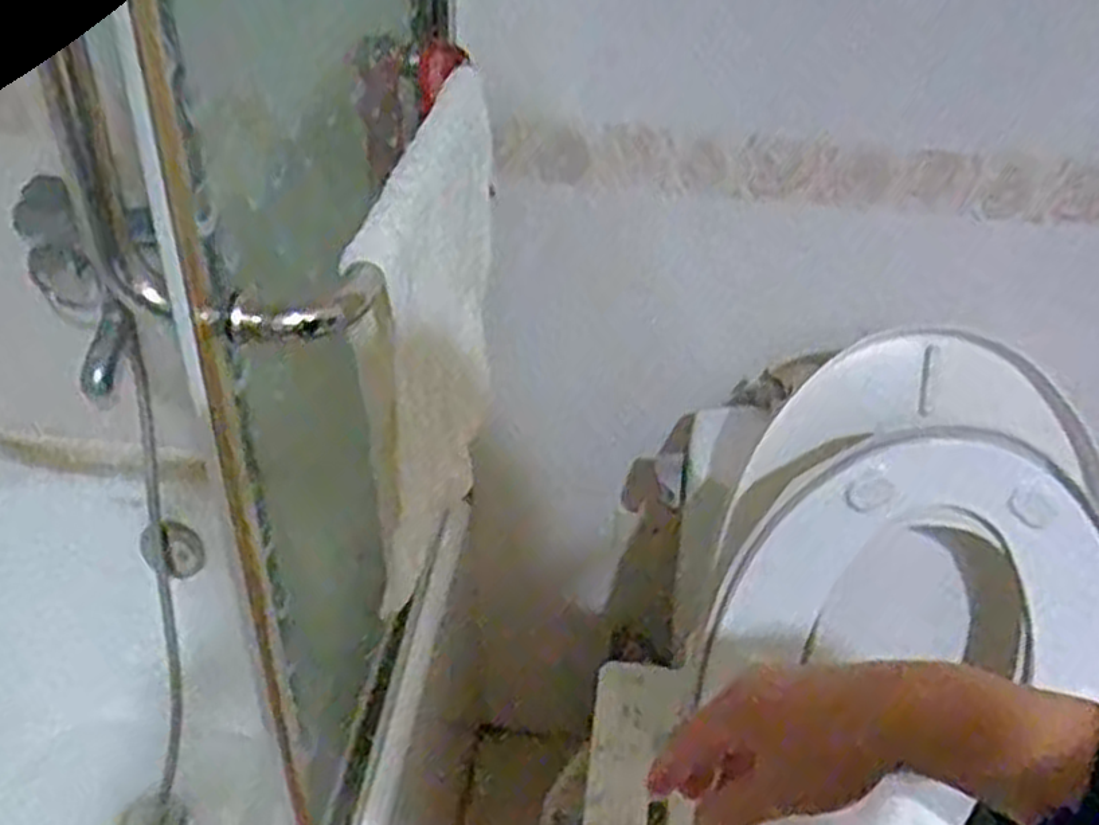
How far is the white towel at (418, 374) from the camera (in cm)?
80.3
